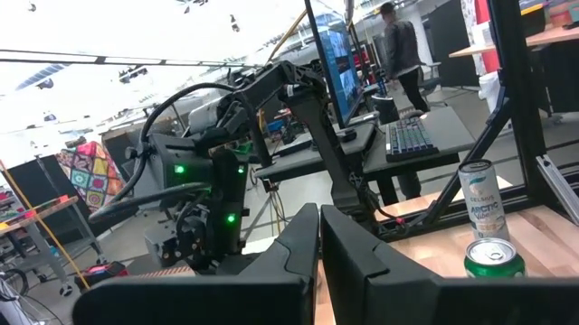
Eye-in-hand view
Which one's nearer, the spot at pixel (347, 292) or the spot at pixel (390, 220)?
The spot at pixel (347, 292)
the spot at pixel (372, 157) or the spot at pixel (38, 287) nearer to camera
The spot at pixel (372, 157)
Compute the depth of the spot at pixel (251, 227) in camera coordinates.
323.9 centimeters
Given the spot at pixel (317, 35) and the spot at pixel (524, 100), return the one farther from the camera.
The spot at pixel (317, 35)
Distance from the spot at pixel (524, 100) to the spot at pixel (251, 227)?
295.0 centimeters
